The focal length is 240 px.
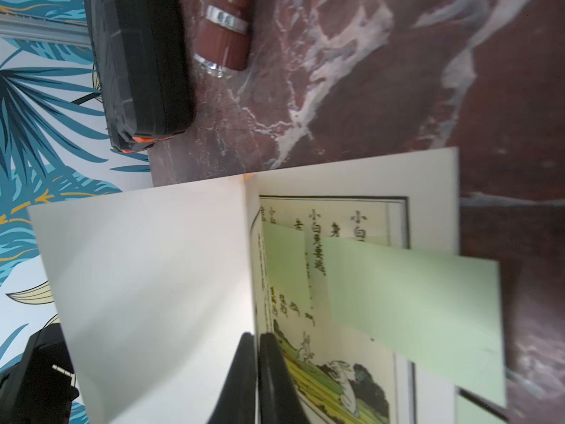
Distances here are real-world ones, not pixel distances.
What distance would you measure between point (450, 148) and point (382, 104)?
0.034 metres

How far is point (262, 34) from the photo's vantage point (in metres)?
0.166

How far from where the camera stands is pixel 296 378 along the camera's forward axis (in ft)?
0.657

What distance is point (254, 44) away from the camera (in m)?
0.174

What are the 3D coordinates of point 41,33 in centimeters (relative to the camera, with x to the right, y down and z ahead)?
(-53.5, -36.9, 46.1)

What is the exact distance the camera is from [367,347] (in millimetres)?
142

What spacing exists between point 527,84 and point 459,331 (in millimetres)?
86

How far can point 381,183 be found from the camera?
0.398 ft

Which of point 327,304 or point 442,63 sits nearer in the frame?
point 442,63

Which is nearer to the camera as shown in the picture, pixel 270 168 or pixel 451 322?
pixel 451 322

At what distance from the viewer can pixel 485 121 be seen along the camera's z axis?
0.090 metres

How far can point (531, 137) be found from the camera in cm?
8.3

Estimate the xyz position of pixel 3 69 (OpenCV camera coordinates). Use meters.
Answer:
(-0.599, -0.285, 0.438)

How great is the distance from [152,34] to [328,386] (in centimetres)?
34.3

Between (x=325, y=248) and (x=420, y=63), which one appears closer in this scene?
(x=420, y=63)

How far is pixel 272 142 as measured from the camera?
181mm

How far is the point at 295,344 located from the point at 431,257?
0.420ft

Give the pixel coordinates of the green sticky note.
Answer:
(415, 308)
